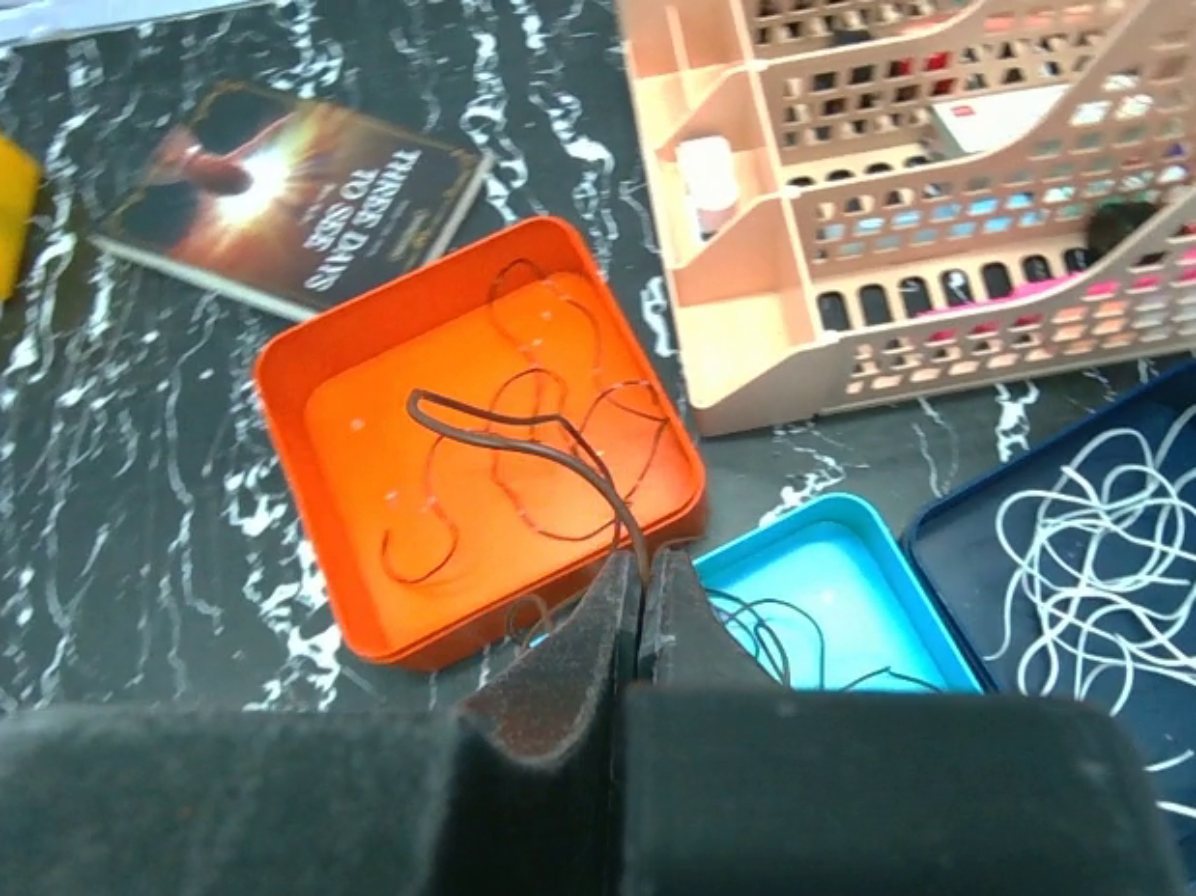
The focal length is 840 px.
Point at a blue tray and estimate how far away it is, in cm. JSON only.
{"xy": [818, 560], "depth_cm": 43.9}
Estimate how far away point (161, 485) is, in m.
0.488
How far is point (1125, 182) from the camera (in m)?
0.440
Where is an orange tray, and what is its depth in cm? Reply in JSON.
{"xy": [453, 530], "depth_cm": 46.1}
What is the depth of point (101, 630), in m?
0.463
